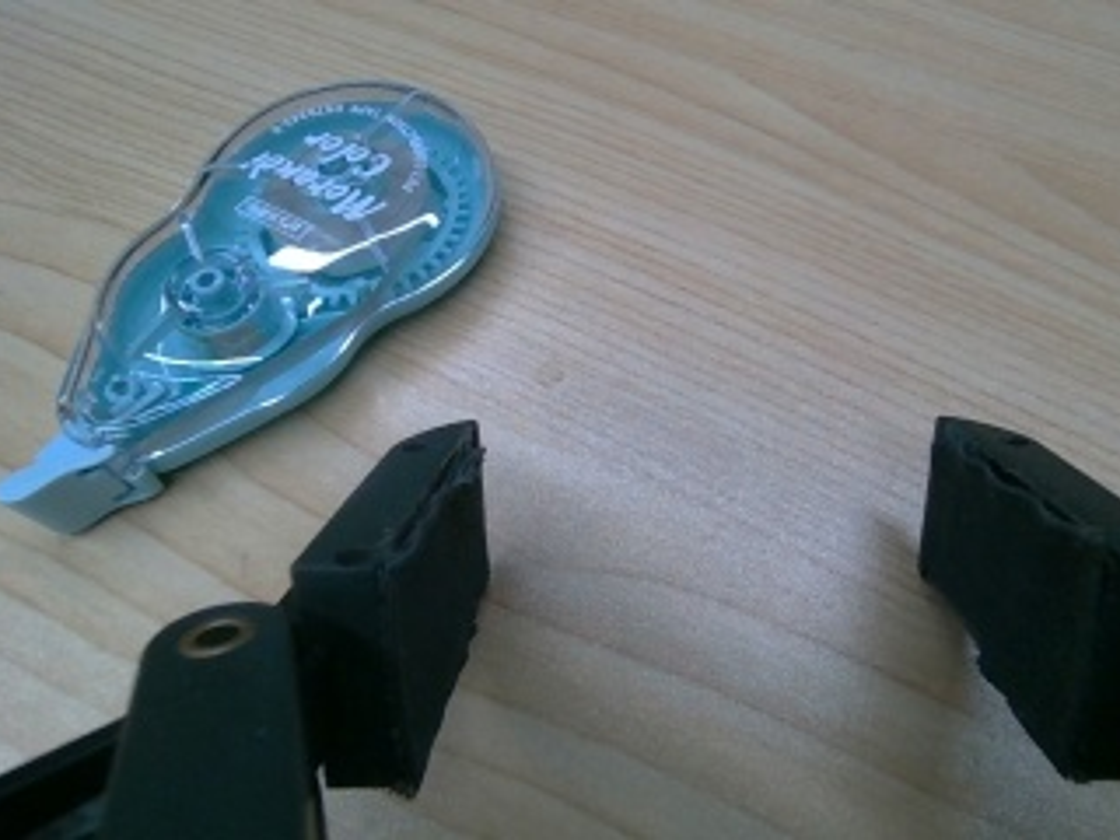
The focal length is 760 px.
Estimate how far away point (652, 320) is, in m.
0.13
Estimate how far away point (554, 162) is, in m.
0.15
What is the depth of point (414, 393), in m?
0.12
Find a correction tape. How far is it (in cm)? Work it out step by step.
Location: (327, 229)
Endpoints: (60, 425), (461, 119)
Size in the image = sqrt((461 - 60)^2 + (425 - 119)^2) = 504 px
True size ≈ 8.1 cm
Depth = focal length * true size / size in the image = 760 * 8.1 / 504 = 12.2 cm
